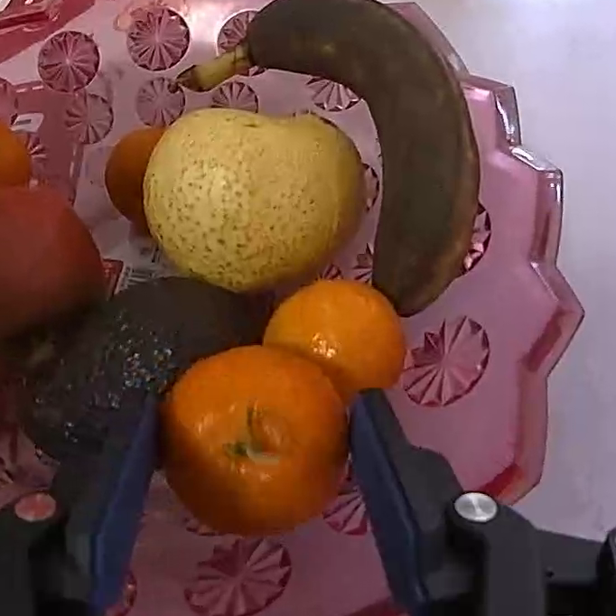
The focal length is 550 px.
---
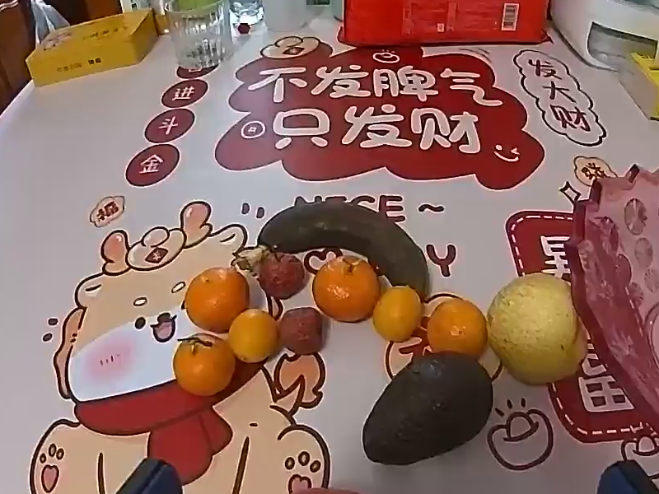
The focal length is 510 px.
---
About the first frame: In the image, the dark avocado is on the left.
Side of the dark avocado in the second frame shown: right.
